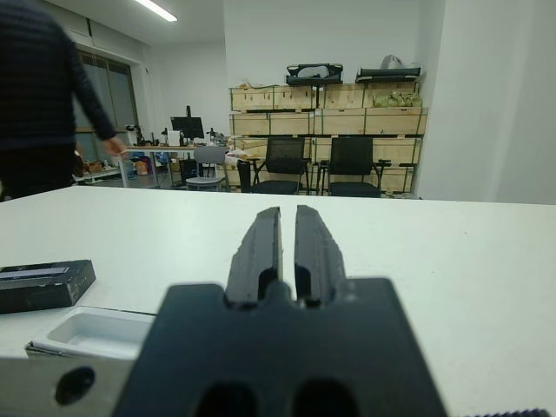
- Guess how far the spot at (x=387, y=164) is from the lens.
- Around 275.2 centimeters.
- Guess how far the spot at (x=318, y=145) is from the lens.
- Around 300.1 centimeters.
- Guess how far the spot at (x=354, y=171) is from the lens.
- Around 270.4 centimeters.
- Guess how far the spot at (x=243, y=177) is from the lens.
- Around 256.0 centimeters.
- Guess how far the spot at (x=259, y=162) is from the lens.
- Around 290.7 centimeters.
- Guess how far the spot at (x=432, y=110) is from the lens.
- Around 229.0 centimeters.
